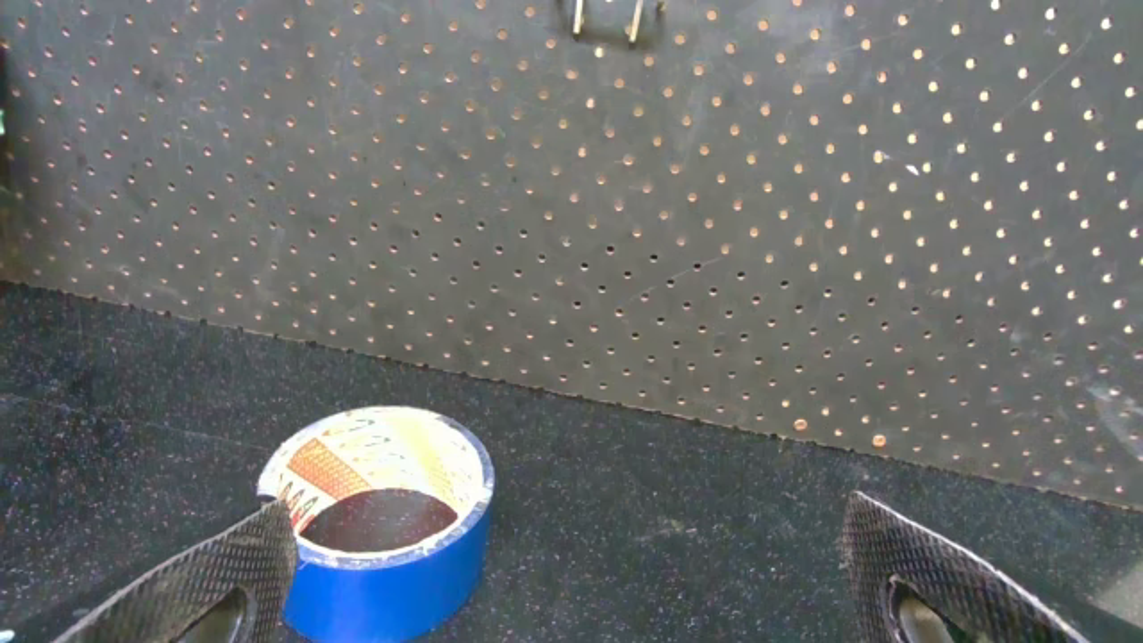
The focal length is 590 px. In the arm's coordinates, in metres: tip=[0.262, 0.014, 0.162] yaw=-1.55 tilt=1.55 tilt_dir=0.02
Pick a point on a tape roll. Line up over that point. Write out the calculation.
Tape roll: pixel (367, 595)
Going straight down, the gripper lands: below the image
Gap right in the image ≈ -0.055 m
Gap up in the image ≈ 0.063 m
Image right, in the arm's axes = (cos(yaw), sin(yaw)) = (cos(-1.55), sin(-1.55)) = (0.021, -1.000)
Image up, in the arm's axes = (-sin(yaw), cos(yaw)) = (1.000, 0.021)
Move = gap right · image right + gap up · image up = -0.055 · (0.021, -1.000) + 0.063 · (1.000, 0.021) = (0.062, 0.056) m
New position = tip + move = (0.262, 0.014) + (0.062, 0.056) = (0.324, 0.070) m
Distance to move = √(0.062² + 0.056²) = 0.084 m
Lined up to begin with (within 0.02 m)? 0.084 ≥ 0.02, so no
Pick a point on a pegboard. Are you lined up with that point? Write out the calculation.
Pegboard: pixel (768, 222)
Going straight down, the gripper lands: below the image
Gap right in the image ≈ 0.110 m
Gap up in the image ≈ 0.241 m
Image right, in the arm's axes = (cos(yaw), sin(yaw)) = (cos(-1.55), sin(-1.55)) = (0.021, -1.000)
Image up, in the arm's axes = (-sin(yaw), cos(yaw)) = (1.000, 0.021)
Move = gap right · image right + gap up · image up = 0.110 · (0.021, -1.000) + 0.241 · (1.000, 0.021) = (0.243, -0.105) m
New position = tip + move = (0.262, 0.014) + (0.243, -0.105) = (0.505, -0.091) m
Distance to move = √(0.243² + (-0.105)²) = 0.265 m
Lined up (within 0.02 m)? 0.265 ≥ 0.02, so no
